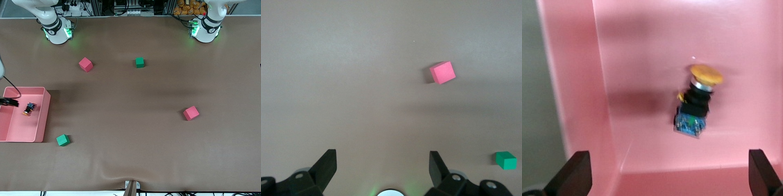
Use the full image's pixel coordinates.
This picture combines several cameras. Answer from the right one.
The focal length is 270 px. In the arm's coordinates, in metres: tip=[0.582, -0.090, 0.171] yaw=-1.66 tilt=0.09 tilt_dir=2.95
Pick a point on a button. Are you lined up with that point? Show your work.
Button: pixel (696, 100)
Spot straight below the gripper: (679, 79)
Error right in the picture ≈ 0.020 m
Error up in the picture ≈ -0.018 m
Picture right, in the arm's axes = (cos(yaw), sin(yaw)) = (cos(-1.66), sin(-1.66)) = (-0.089, -0.996)
Picture up, in the arm's axes = (-sin(yaw), cos(yaw)) = (0.996, -0.089)
Move = error right × picture right + error up × picture up = 0.020 × (-0.089, -0.996) + (-0.018) × (0.996, -0.089) = (-0.020, -0.018) m
Goal = tip + move = (0.582, -0.090) + (-0.020, -0.018) = (0.562, -0.108) m
Length of the move = √((-0.020)² + (-0.018)²) = 0.027 m
Lined up (within 0.02 m)? 0.027 ≥ 0.02, so no
